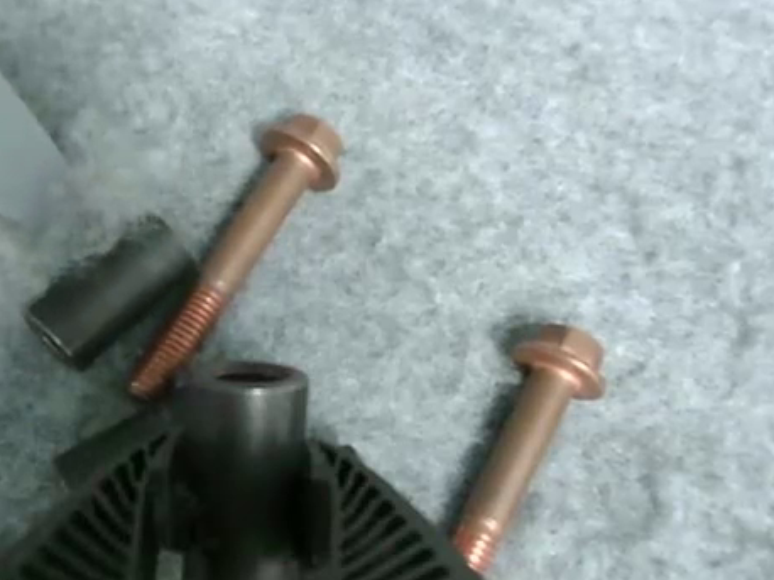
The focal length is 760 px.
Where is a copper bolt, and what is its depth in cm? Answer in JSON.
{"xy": [561, 361], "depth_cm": 15.7}
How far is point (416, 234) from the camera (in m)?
0.18
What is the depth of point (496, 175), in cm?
18.6
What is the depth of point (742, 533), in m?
0.16
